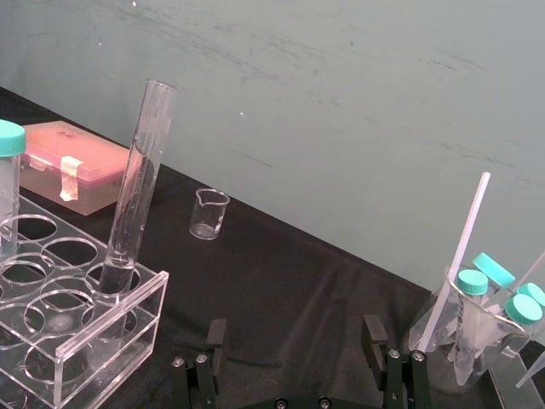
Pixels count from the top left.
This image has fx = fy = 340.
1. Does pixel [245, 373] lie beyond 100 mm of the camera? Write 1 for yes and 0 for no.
1
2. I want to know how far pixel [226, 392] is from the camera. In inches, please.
about 9.5 in
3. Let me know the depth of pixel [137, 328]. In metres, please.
about 0.215 m
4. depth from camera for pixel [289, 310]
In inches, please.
about 13.3 in
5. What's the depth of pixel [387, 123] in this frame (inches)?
about 26.0 in
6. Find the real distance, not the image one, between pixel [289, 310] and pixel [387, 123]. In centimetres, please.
about 47.2 cm
